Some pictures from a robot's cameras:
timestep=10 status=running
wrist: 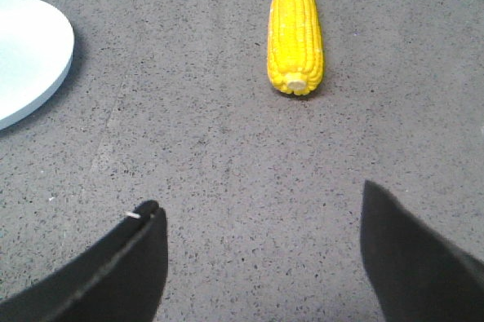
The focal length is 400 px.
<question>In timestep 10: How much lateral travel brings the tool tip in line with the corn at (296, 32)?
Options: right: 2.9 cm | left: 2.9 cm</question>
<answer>right: 2.9 cm</answer>
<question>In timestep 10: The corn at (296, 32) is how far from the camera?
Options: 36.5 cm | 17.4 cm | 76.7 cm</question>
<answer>36.5 cm</answer>
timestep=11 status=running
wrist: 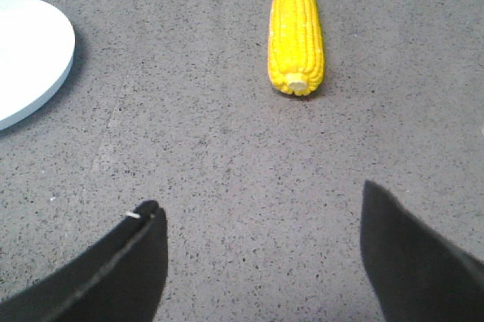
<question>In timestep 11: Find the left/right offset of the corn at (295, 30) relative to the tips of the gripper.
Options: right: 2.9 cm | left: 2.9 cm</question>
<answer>right: 2.9 cm</answer>
